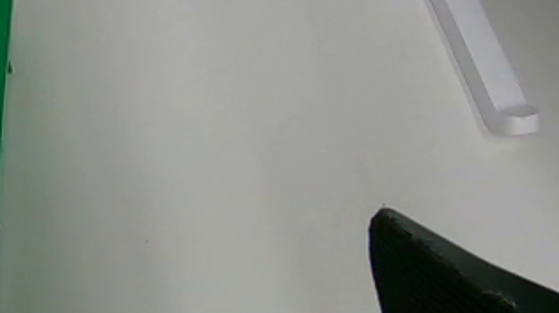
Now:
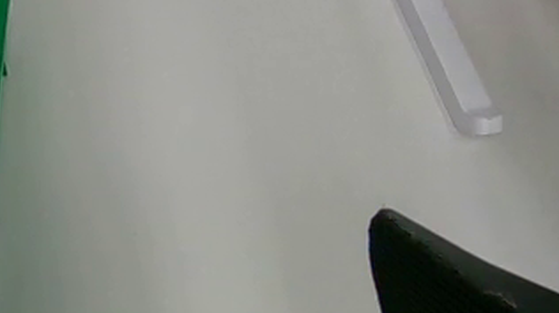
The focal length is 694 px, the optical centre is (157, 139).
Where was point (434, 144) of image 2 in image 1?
[464, 143]
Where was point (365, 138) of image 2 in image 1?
[391, 138]
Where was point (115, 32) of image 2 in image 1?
[126, 24]
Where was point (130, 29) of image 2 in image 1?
[141, 20]
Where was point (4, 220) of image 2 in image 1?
[11, 228]
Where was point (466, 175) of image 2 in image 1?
[497, 177]
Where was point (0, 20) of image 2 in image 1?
[4, 15]
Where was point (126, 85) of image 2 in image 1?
[138, 82]
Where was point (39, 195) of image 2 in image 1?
[48, 201]
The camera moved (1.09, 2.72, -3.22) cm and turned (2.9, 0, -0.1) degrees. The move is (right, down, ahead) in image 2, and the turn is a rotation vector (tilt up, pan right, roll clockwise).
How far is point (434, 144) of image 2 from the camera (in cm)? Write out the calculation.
Same point in image 1: (464, 143)
Lens distortion: small
Without the rotation = (464, 143) rotated by (-2.9, 0, 0.1) degrees = (464, 179)
Parallax in y = 179 − 144 = 35 px
Pixels from centre = 179 − 139 = 40 px
Depth = (focal length × move down − pixels from centre × move ahead) / parallax = (694 × 2.72 − 40 × (-3.22)) / 35 = (1887.68 − (-128.8)) / 35 = 2016.48 / 35 = 57.6 cm
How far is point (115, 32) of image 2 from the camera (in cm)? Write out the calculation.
Same point in image 1: (126, 24)
Lens distortion: small
Without the rotation = (126, 24) rotated by (-2.9, 0, 0.1) degrees = (126, 60)
Parallax in y = 60 − 32 = 28 px
Pixels from centre = 60 − 139 = -79 px
Depth = (focal length × move down − pixels from centre × move ahead) / parallax = (694 × 2.72 − (-79) × (-3.22)) / 28 = (1887.68 − 254.38) / 28 = 1633.3 / 28 = 58.3 cm
